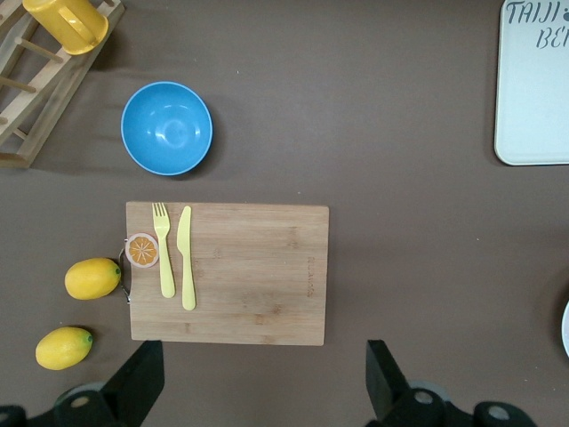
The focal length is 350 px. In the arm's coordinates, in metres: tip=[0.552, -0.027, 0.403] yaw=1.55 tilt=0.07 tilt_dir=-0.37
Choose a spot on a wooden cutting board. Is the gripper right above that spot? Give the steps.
Wooden cutting board: pixel (260, 255)
Going straight down, the gripper lands at: (287, 217)
Error right in the picture: about -0.046 m
Error up in the picture: about -0.061 m
Picture right, in the arm's axes = (cos(yaw), sin(yaw)) = (cos(1.55), sin(1.55)) = (0.021, 1.000)
Picture up, in the arm's axes = (-sin(yaw), cos(yaw)) = (-1.000, 0.021)
Move = error right * picture right + error up * picture up = -0.046 * (0.021, 1.000) + (-0.061) * (-1.000, 0.021) = (0.060, -0.047) m
Target = tip + move = (0.552, -0.027) + (0.060, -0.047) = (0.612, -0.074) m
Distance to move = sqrt(0.060^2 + (-0.047)^2) = 0.076 m
Lined up (within 0.02 m)? 0.076 >= 0.02, so no
